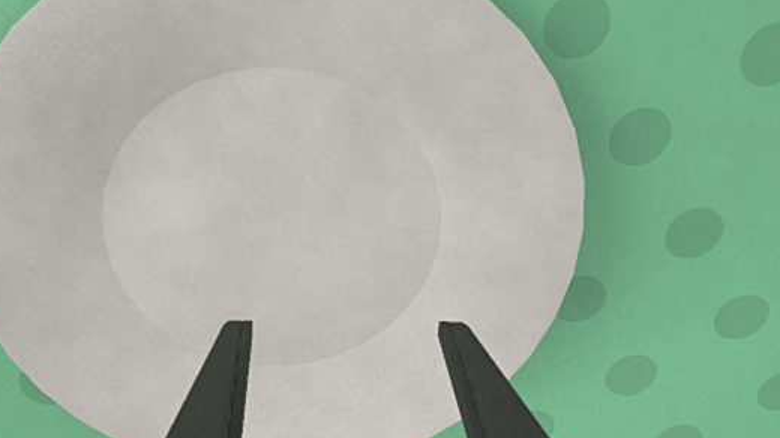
For alignment with the plate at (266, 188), the direction of travel is left.
In the gripper frame, the plate's up/down displacement from the approach line is 0.3 cm up.
Along its own axes, the gripper should go toward the point at (2, 176) by 9.5 cm to the left and 1.2 cm up.
The plate lies ahead of the gripper tips, along the gripper axis, by 6.9 cm.
Depth-wise, along the approach, the point at (2, 176) lies in front of the fingers by 5.8 cm.
